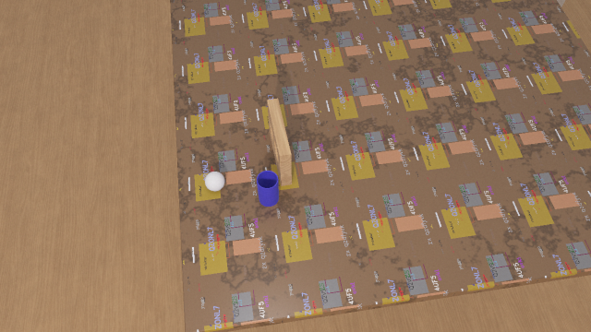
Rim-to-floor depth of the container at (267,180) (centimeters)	7.0
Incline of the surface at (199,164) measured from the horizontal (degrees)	0
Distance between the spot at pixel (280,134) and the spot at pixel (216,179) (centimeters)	16.9
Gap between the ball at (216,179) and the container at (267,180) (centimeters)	7.7
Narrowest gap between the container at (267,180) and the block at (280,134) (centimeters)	1.8
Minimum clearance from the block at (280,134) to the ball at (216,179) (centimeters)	11.9
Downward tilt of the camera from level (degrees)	56
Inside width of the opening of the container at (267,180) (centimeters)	4.1
